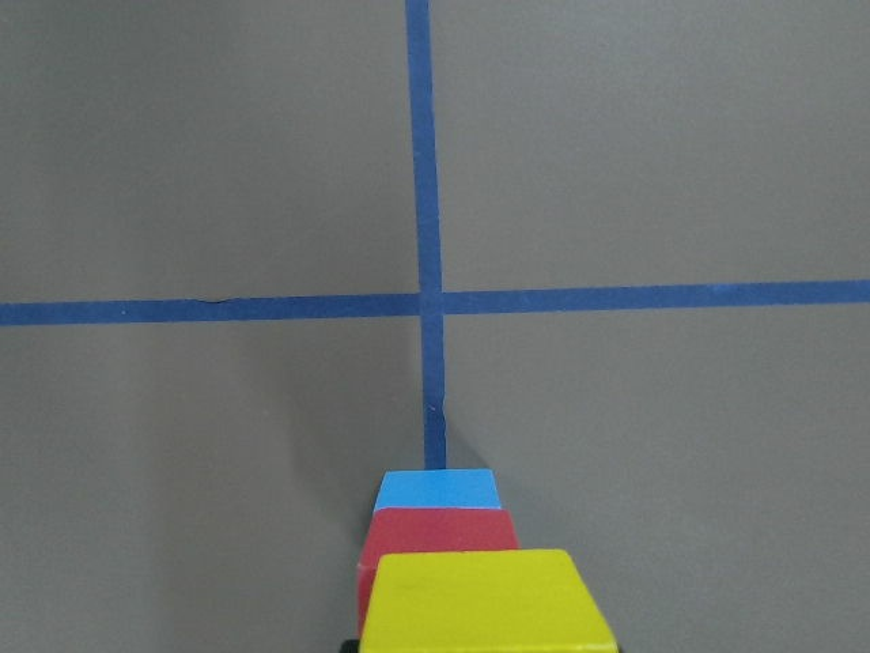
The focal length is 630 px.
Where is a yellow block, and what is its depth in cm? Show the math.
Location: (481, 601)
Edges: (371, 601), (593, 601)
Apparent size = 593 - 371 = 222 px
Actual size ~ 5.1 cm
Depth = focal length * actual size / apparent size = 630 * 5.1 / 222 = 14.5 cm
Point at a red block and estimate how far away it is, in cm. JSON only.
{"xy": [400, 529], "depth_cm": 21.6}
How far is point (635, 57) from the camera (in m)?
0.268
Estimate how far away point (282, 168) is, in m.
0.275
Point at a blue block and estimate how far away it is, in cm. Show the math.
Location: (476, 493)
Edges: (379, 491), (496, 488)
Apparent size = sqrt((496 - 379)**2 + (491 - 488)**2) = 117 px
Actual size ~ 4.8 cm
Depth = focal length * actual size / apparent size = 630 * 4.8 / 117 = 25.8 cm
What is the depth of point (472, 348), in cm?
28.0
